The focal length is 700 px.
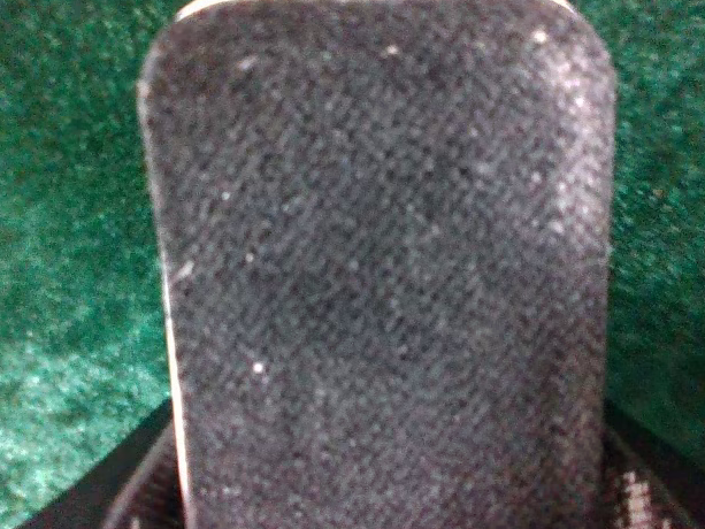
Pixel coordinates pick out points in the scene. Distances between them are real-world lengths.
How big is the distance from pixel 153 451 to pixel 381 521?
0.038m

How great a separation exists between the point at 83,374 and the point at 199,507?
6.2cm

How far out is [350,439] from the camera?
3.49 inches

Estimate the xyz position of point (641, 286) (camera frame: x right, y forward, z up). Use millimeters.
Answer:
(56, 137, -4)

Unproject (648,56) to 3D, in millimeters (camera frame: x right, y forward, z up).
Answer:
(51, 121, 36)

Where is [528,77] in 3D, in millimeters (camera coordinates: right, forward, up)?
(19, 77, 20)

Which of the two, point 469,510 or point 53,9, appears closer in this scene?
point 469,510

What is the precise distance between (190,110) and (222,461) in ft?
0.141

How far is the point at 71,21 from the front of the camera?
4.53 inches

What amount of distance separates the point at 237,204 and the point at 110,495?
4.4 centimetres

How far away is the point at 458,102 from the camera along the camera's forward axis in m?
0.078

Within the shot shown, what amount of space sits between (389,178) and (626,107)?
6.5cm

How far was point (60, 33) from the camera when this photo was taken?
11.6cm

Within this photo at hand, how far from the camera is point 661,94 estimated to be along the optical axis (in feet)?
0.407

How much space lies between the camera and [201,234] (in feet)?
0.268

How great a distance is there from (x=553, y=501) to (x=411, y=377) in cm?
2.5

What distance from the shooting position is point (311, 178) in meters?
0.080

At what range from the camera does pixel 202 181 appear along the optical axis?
8.0 centimetres

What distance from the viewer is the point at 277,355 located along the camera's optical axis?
8.6 cm

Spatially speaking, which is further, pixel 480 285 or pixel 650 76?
pixel 650 76
